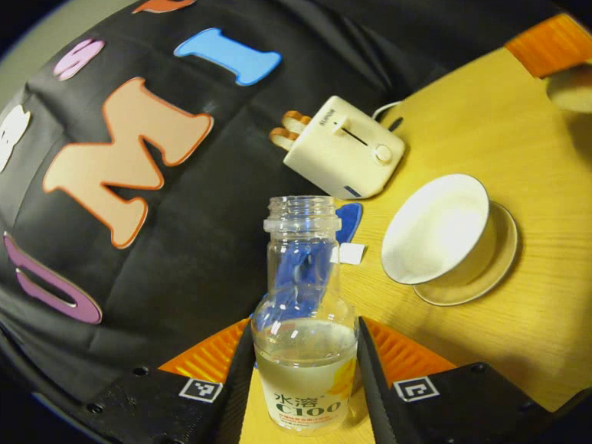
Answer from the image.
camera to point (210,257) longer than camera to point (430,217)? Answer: Yes.
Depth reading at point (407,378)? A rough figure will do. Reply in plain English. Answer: The distance from the camera to point (407,378) is 7 centimetres.
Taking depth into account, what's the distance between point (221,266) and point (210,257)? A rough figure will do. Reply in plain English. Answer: Point (210,257) lies at a distance from point (221,266) of about 3 centimetres.
